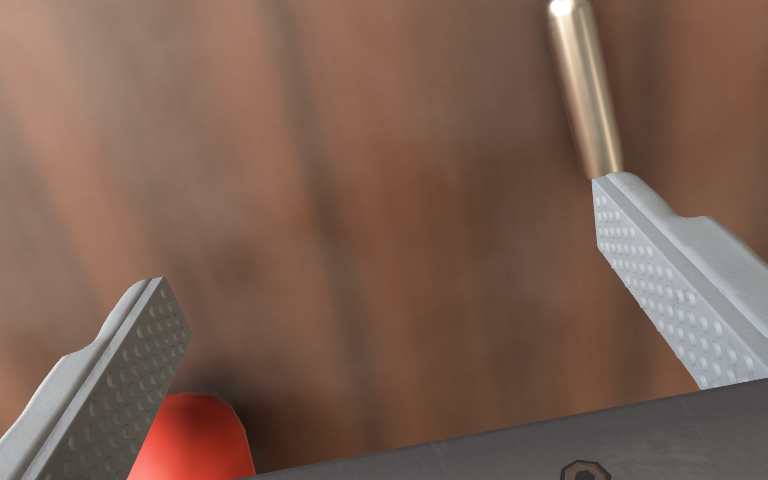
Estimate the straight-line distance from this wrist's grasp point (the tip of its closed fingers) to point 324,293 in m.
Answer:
0.037

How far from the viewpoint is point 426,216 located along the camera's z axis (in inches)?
6.77

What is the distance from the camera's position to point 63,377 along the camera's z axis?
119 millimetres

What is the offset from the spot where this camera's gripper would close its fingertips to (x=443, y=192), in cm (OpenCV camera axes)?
(1.8, -1.9, 1.6)

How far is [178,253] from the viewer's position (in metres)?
0.176

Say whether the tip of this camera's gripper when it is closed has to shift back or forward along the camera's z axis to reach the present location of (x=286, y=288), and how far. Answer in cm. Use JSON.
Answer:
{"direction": "forward", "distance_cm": 2.9}

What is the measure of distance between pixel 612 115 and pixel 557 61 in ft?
0.066

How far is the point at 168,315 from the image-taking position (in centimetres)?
15.0

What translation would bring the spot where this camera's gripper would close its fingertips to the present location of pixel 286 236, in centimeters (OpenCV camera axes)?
(-2.8, -0.7, 2.1)

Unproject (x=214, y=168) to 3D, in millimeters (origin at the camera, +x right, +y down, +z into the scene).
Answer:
(-48, -20, 164)

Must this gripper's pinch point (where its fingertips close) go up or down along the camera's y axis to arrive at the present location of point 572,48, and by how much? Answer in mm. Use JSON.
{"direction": "up", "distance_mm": 52}

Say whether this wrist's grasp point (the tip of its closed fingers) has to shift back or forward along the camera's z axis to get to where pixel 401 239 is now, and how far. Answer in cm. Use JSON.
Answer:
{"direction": "forward", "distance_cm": 2.3}

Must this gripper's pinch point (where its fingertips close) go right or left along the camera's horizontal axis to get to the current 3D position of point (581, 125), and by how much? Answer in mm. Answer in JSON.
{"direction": "right", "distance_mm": 52}

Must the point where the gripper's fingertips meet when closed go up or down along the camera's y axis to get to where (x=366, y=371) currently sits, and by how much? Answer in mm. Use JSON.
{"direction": "down", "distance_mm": 39}

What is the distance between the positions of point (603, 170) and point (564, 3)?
0.144 ft

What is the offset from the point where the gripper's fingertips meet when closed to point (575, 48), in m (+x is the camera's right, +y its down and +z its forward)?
(0.047, -0.052, -0.012)

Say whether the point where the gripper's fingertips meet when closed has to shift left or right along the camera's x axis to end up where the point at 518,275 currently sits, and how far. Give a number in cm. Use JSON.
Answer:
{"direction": "right", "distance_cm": 4.3}

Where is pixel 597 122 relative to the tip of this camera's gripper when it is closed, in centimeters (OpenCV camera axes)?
(5.5, -3.5, -0.4)

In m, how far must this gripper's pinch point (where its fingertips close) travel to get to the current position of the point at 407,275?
0.030
